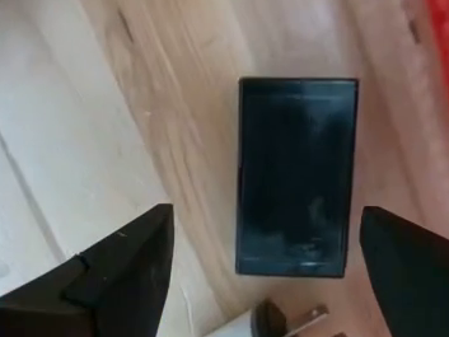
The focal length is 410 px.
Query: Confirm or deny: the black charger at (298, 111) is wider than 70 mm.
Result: No.
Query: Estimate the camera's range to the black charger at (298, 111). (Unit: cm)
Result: 11.9 cm.
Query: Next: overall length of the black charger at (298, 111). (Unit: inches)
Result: 2.4 in.
